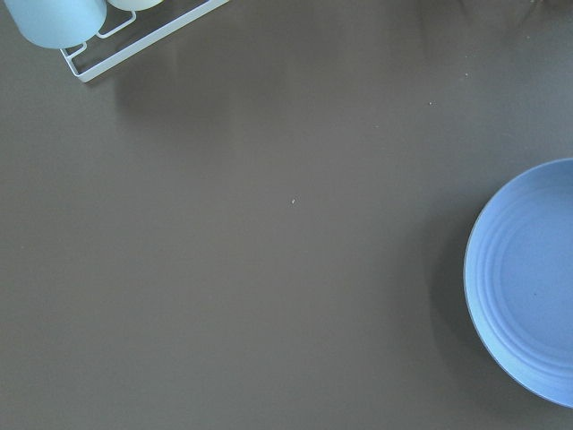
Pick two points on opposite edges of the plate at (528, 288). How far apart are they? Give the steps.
True span ≈ 18.7 cm
Opposite edges: (517, 176), (517, 382)
Span in pixels = 382 - 176 = 206 px
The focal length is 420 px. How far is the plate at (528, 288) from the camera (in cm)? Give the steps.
Depth = focal length * true span / span in pixels = 420 * 18.7 / 206 = 38.1 cm
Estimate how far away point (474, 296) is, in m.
0.386
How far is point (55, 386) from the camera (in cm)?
40.7
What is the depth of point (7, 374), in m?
0.410
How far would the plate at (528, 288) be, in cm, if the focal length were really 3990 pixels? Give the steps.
Depth = focal length * true span / span in pixels = 3990 * 18.7 / 206 = 362.2 cm
